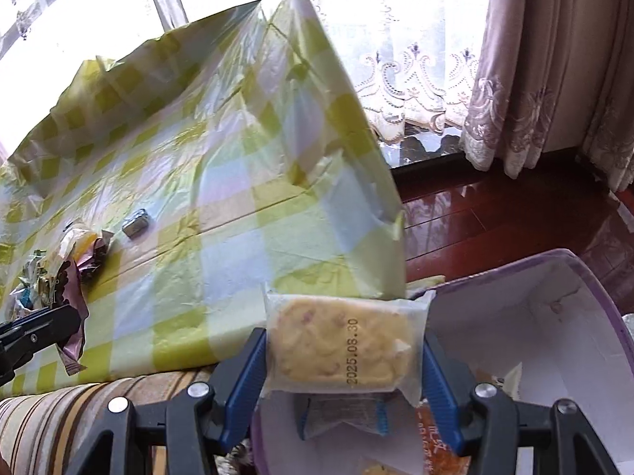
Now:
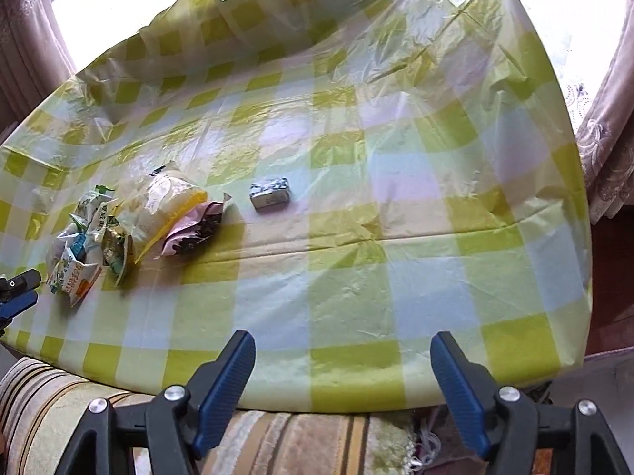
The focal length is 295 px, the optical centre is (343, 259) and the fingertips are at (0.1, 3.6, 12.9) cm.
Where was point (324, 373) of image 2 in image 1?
[161, 340]
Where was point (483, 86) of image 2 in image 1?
[282, 82]
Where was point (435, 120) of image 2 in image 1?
[256, 126]
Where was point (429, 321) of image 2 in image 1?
[229, 285]
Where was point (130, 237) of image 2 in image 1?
[52, 278]
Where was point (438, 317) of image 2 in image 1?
[237, 281]
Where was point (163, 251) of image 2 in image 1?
[73, 283]
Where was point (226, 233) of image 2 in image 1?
[112, 260]
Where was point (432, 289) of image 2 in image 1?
[234, 260]
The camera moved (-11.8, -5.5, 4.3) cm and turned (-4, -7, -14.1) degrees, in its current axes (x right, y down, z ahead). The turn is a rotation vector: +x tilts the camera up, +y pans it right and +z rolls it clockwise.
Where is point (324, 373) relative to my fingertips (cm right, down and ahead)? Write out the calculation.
Match in image 1: (161, 340)
Lens distortion: too large to triangulate
Depth ~ 17.3 cm
Right of the camera ~ -1.2 cm
Down from the camera ~ 7.1 cm
Offset = (right, down, depth) - fingertips = (-1.2, 7.1, 17.3) - (0.1, 3.6, 12.9) = (-1.3, 3.5, 4.4) cm
Between the fingers? no
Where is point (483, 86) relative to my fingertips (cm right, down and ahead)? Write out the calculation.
Match in image 1: (282, 82)
Lens distortion: too large to triangulate
Depth ~ 22.6 cm
Right of the camera ~ 13.6 cm
Down from the camera ~ -16.9 cm
Offset = (right, down, depth) - fingertips = (13.6, -16.9, 22.6) - (0.1, 3.6, 12.9) = (13.5, -20.5, 9.7) cm
Between the fingers? no
